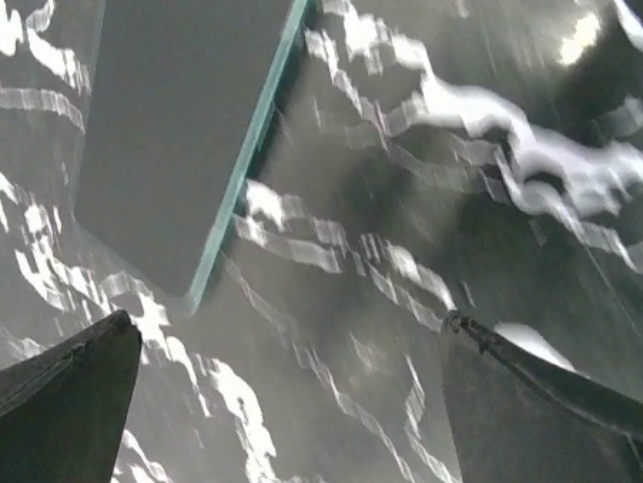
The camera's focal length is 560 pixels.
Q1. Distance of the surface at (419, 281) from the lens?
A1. approximately 18.1 centimetres

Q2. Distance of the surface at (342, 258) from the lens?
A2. approximately 19.0 centimetres

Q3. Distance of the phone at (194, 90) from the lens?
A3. approximately 19.1 centimetres

